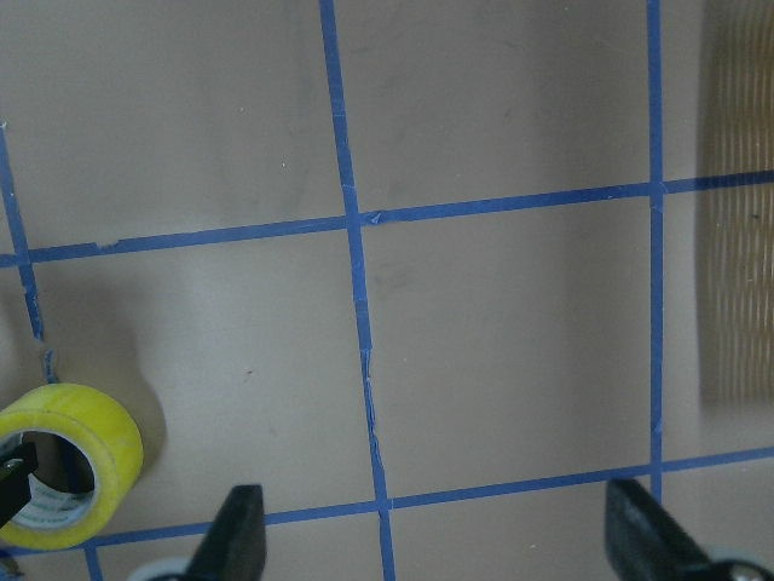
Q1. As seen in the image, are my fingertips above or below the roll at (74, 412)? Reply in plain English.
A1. In the image, the fingertips are below the roll at (74, 412).

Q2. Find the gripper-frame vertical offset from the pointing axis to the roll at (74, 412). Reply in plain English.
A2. The TCP, moving up or down in the gripper frame to center on the roll at (74, 412), needs to go 2.0 inches down.

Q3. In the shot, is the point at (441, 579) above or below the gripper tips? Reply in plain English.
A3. In the shot, the point at (441, 579) is below the gripper tips.

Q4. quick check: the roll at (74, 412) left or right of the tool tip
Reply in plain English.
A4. Aligning the TCP with the roll at (74, 412) requires a shift to the left.

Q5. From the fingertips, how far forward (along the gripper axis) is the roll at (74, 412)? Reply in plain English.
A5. The fingertips would draw even with the roll at (74, 412) after a forward move of 9.1 inches.

